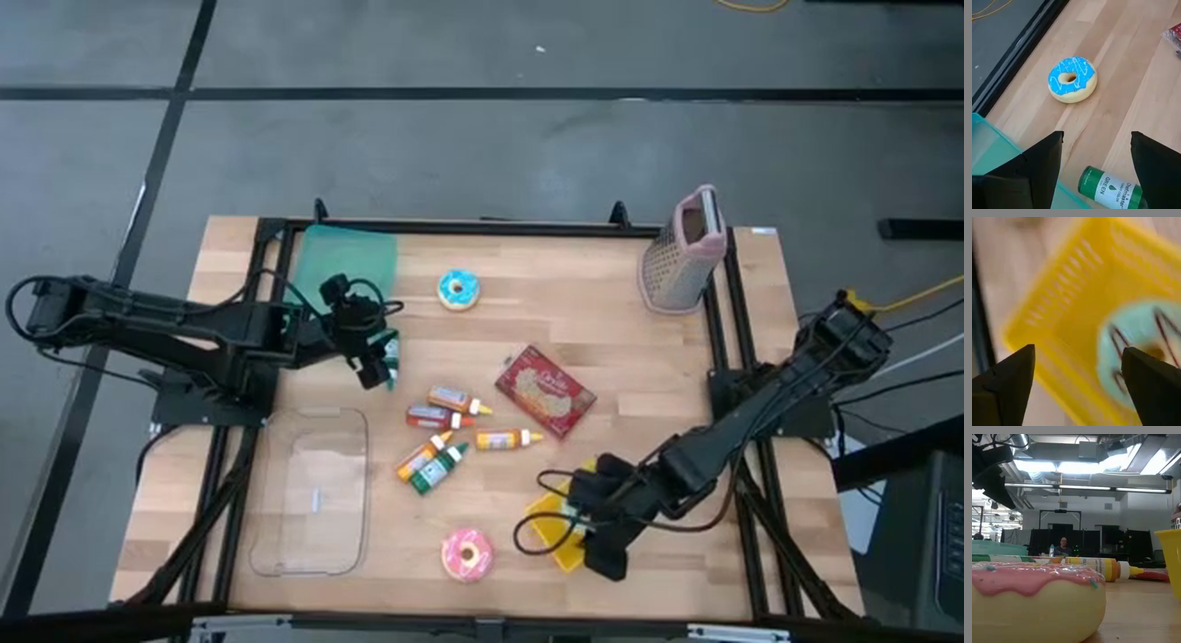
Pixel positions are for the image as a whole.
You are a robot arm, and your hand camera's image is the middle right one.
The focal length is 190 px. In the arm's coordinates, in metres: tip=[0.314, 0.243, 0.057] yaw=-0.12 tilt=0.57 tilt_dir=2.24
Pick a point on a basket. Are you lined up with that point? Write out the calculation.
Basket: pixel (1068, 304)
Spot straight below the gripper: (1104, 343)
Gap right in the image: about -0.028 m
Gap up in the image: about 0.036 m
Image right, in the arm's axes = (cos(yaw), sin(yaw)) = (cos(-0.12), sin(-0.12)) = (0.993, -0.120)
Image up, in the arm's axes = (-sin(yaw), cos(yaw)) = (0.120, 0.993)
Move = gap right * image right + gap up * image up = -0.028 * (0.993, -0.120) + 0.036 * (0.120, 0.993) = (-0.023, 0.039) m
Target = tip + move = (0.314, 0.243) + (-0.023, 0.039) = (0.291, 0.282) m
Distance to move = sqrt((-0.023)^2 + 0.039^2) = 0.045 m
Lined up (within 0.02 m)? 0.045 >= 0.02, so no
